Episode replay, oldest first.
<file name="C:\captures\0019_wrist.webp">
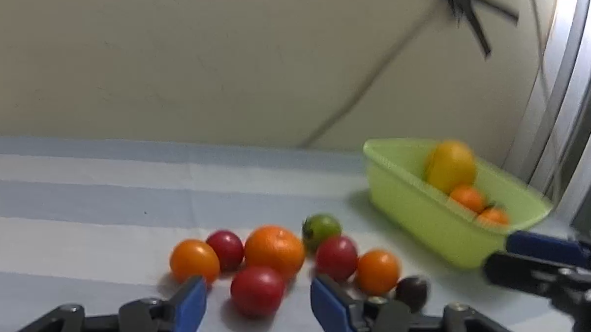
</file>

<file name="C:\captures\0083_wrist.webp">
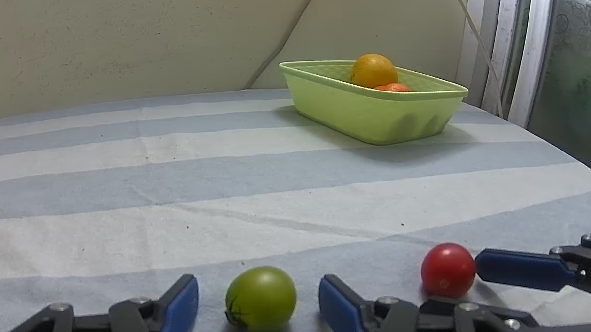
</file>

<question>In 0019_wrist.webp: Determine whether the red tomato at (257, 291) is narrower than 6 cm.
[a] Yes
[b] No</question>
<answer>[a]</answer>
